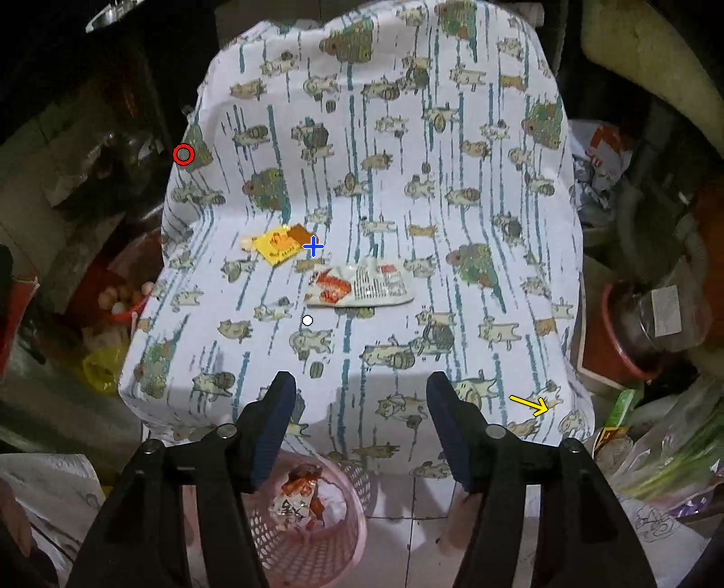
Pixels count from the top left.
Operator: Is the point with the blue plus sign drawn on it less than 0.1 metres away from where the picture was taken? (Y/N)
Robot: N
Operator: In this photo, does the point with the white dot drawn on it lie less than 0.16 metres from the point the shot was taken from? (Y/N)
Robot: N
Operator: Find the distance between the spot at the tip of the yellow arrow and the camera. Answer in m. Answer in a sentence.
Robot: The distance between the lens and the spot at the tip of the yellow arrow is 0.222 metres.
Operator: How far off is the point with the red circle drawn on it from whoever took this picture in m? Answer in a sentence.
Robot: The camera depth at the point with the red circle drawn on it is 0.284 metres.
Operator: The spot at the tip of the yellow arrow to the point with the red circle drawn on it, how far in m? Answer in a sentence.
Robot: The Euclidean distance from the spot at the tip of the yellow arrow to the point with the red circle drawn on it measures 0.536 metres.
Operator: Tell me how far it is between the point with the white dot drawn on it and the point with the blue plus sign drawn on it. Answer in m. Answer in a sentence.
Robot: The point with the white dot drawn on it and the point with the blue plus sign drawn on it sit about 0.112 metres from each other.
